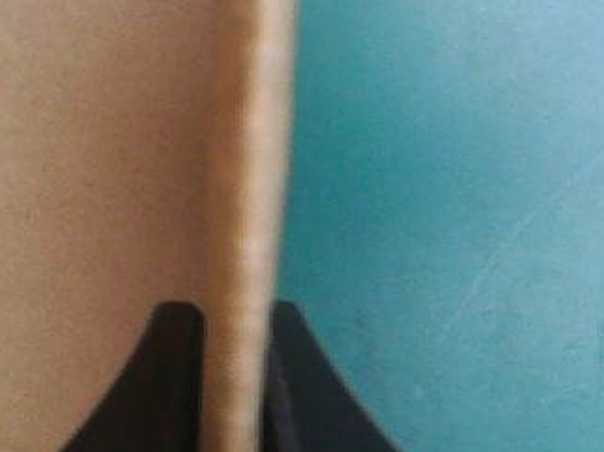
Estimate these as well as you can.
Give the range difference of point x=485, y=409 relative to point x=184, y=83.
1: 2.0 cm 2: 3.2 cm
2
